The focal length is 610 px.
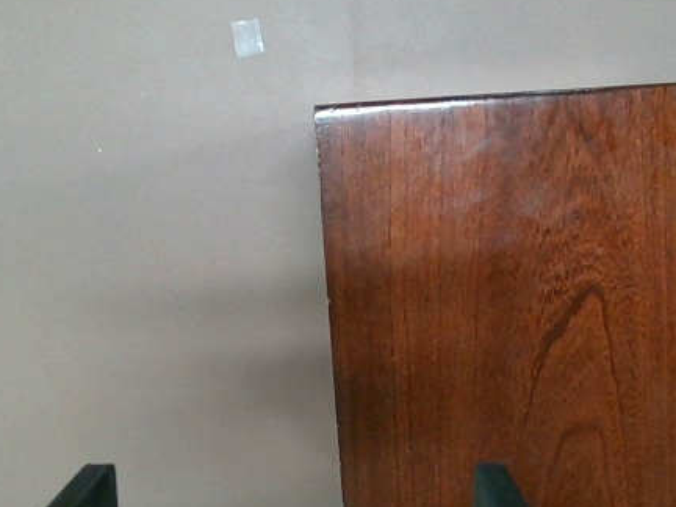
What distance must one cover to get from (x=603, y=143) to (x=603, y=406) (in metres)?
0.160

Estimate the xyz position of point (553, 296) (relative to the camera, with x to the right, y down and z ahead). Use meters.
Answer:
(0.127, 0.026, 0.359)

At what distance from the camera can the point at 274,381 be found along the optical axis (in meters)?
0.586

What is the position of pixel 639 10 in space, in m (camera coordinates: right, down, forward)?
(0.264, -0.214, 0.532)

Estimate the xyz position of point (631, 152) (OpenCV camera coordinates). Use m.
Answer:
(0.167, -0.057, 0.346)

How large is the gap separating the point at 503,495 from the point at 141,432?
1.736ft

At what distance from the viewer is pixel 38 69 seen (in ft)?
1.745

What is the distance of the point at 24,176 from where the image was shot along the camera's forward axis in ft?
1.797

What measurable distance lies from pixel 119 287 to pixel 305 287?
0.574ft

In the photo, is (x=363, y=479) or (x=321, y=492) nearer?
(x=363, y=479)

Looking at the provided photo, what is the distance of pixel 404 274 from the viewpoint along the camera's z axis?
355 mm

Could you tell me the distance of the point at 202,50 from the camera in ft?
1.745

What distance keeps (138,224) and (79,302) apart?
96 mm

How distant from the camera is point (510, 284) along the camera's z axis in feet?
1.173

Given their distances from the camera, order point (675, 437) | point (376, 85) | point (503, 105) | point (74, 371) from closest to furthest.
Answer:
1. point (503, 105)
2. point (675, 437)
3. point (376, 85)
4. point (74, 371)

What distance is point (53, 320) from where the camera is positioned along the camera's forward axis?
1.875ft

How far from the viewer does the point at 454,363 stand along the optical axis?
36.5 cm

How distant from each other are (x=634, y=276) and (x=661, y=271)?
16 mm

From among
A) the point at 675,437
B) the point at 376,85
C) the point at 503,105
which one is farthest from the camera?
the point at 376,85

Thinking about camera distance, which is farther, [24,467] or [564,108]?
[24,467]

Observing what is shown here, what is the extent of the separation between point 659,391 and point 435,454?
14.3 centimetres

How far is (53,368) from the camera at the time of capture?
0.580 metres

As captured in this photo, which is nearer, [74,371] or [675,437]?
[675,437]
